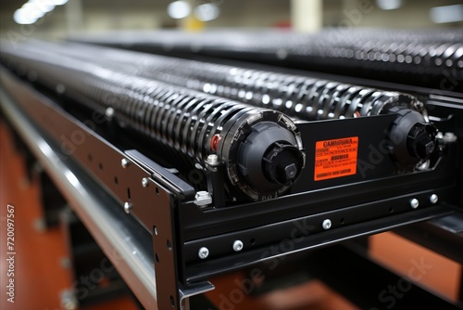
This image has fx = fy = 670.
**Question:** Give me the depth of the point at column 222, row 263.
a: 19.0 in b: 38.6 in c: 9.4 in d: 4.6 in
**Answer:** b

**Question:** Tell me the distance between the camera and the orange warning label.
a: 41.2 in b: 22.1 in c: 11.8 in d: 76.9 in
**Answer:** a

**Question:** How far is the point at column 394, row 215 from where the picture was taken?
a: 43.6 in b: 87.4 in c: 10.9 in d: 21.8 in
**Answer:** a

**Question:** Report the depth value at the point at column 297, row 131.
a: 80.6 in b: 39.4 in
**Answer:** b

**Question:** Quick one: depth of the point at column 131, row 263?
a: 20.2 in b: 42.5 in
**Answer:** b

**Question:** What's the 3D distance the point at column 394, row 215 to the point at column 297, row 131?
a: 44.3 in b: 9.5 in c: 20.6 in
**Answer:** b

